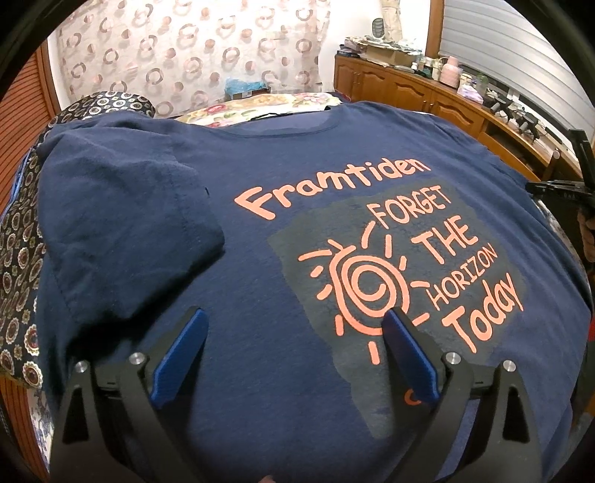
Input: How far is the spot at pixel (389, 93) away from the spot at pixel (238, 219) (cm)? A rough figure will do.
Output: About 167cm.
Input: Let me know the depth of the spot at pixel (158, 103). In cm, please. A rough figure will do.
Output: It's roughly 129cm from the lens.
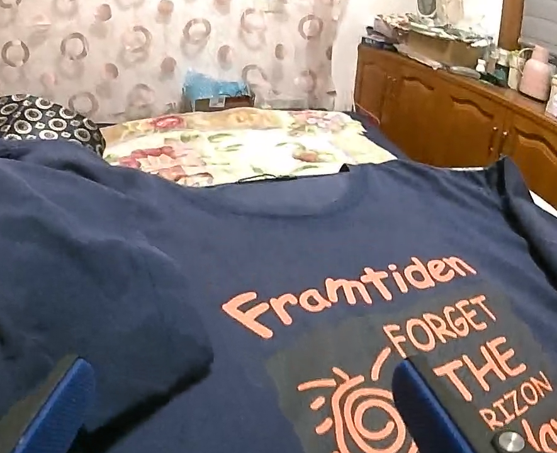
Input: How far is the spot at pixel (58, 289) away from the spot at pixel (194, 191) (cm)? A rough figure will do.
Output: About 19cm.
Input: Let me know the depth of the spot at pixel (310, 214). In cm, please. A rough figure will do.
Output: It's roughly 32cm from the lens.
